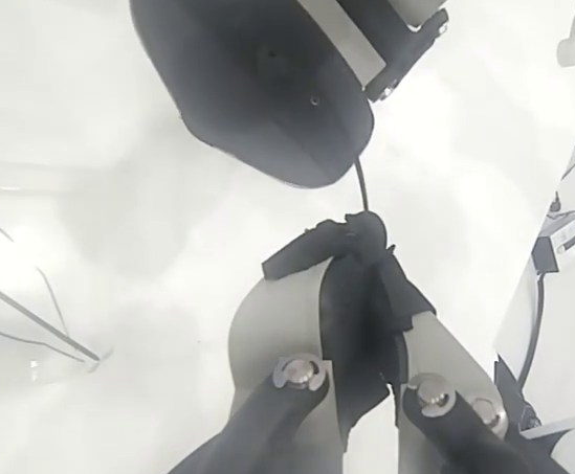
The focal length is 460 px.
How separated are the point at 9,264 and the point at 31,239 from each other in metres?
0.015

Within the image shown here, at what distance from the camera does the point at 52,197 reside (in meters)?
0.262

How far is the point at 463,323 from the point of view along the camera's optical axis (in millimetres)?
382

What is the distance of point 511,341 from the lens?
150.5 centimetres

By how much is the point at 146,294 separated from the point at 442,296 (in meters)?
0.231

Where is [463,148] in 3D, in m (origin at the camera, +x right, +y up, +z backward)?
(0.163, 0.080, -0.407)

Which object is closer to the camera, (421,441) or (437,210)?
(421,441)

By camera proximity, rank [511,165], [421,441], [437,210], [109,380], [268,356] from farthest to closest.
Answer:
1. [511,165]
2. [437,210]
3. [109,380]
4. [268,356]
5. [421,441]

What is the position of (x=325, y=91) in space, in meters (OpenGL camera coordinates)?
(0.010, 0.034, -0.113)

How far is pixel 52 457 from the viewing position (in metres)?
0.245

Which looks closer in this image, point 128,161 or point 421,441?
point 421,441

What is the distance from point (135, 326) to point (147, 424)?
5.3cm

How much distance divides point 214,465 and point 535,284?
5.884ft

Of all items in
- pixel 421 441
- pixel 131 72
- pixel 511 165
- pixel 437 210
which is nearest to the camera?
pixel 421 441

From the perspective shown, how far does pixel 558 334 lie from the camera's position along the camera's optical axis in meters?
1.616

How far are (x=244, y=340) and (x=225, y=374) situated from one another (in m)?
0.189

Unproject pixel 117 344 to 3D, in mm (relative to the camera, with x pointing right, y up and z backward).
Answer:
(-85, -59, -264)

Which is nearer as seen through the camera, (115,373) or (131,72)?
(115,373)

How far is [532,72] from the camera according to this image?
47.2 centimetres

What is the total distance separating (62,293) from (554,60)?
52.8cm

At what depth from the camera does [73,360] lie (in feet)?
0.837

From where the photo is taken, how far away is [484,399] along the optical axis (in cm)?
8.4

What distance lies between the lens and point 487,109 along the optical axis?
429 millimetres
